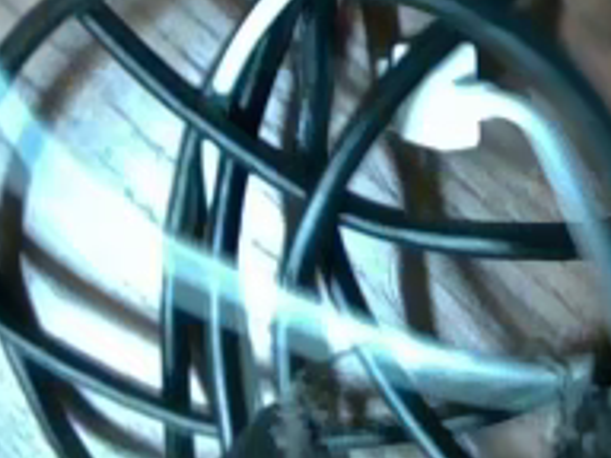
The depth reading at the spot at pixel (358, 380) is 15.7 cm.
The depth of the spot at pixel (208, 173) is 15.6 cm.
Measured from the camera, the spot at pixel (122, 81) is 16.8 cm away.
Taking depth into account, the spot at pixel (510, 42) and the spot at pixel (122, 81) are 7.3 cm apart.
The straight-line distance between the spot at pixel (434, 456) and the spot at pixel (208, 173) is 5.3 cm.
